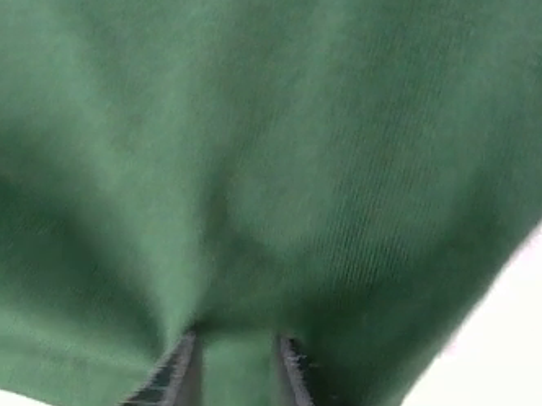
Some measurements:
### Estimate how far the dark green t-shirt @ [115, 110] sits to the left or right of the gripper tips. Give it in cm. Positive means right.
-2.6

### If we only count the gripper's forward direction, how far is the dark green t-shirt @ [115, 110] from the fingertips in cm?
3.5

